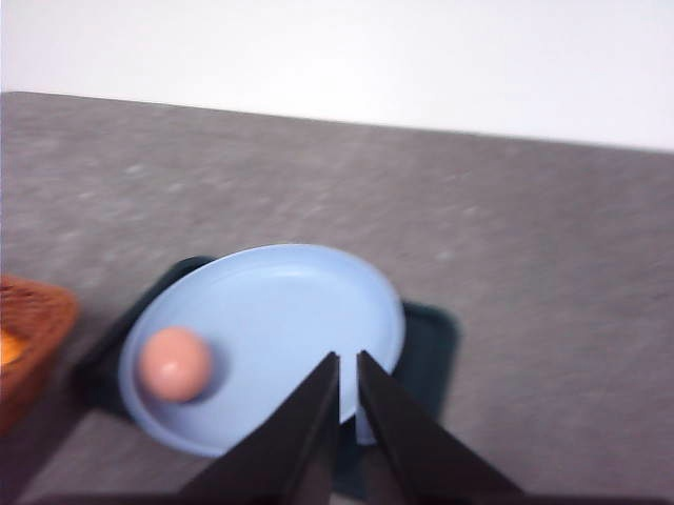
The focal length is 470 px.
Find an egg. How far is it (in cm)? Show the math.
Pixel: (174, 362)
Endpoints: (175, 326), (175, 401)
Apparent size = 401 - 326 = 75 px
True size ≈ 5.0 cm
Depth = focal length * true size / apparent size = 470 * 5.0 / 75 = 31.3 cm
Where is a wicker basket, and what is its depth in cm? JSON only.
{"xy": [38, 315], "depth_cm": 34.6}
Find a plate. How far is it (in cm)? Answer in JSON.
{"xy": [270, 307], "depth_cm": 40.0}
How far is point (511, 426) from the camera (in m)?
0.323
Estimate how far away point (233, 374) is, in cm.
35.0
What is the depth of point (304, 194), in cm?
56.2
